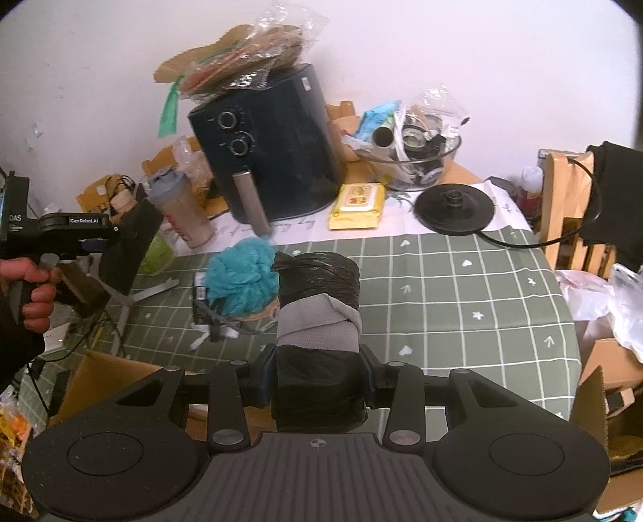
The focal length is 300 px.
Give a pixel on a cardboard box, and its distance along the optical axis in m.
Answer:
(104, 382), 0.284 m

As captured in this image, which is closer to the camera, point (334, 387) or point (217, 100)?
point (334, 387)

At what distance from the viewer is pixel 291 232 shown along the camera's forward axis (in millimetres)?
592

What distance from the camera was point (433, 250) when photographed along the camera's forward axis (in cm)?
45.8

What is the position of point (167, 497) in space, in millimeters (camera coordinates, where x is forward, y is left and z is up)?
(35, 24, -36)

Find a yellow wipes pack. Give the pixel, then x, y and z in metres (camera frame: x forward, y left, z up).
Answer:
(357, 205), at (0.532, -0.074, 0.134)

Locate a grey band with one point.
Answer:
[317, 321]

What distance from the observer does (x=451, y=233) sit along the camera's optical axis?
1.517 feet

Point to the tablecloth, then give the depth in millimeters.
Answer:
(461, 305), 375 millimeters

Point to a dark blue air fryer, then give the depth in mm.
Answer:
(273, 144), 494 mm

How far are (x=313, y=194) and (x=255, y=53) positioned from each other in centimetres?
29.7

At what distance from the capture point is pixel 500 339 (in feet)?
1.063

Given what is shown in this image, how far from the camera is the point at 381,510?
37 millimetres

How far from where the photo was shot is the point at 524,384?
10.84 inches

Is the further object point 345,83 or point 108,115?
point 108,115

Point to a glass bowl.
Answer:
(418,164)

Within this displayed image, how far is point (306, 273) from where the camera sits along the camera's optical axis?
14.1 cm

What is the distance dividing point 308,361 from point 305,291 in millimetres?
34

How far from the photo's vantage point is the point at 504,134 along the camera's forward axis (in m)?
0.662

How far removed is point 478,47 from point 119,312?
3.576ft

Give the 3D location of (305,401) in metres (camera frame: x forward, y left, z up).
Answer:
(0.112, 0.004, -0.048)

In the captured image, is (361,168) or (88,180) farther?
(88,180)

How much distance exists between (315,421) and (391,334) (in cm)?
28.4
